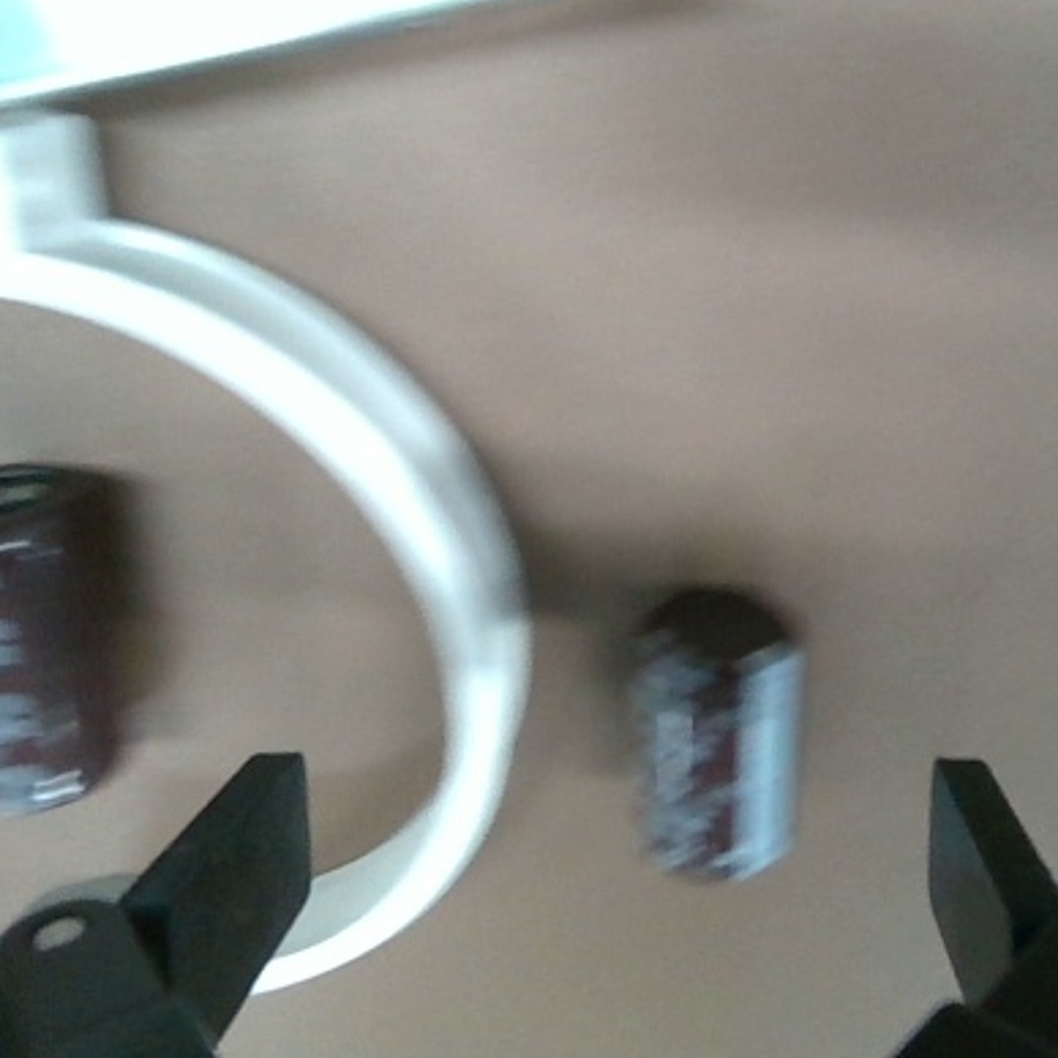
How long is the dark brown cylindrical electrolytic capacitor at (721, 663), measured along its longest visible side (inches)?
2.1 inches

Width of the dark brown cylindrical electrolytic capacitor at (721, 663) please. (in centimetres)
2.9 centimetres

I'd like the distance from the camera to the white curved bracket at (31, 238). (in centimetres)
16.9 centimetres

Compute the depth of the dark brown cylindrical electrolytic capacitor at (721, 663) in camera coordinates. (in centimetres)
18.4 centimetres

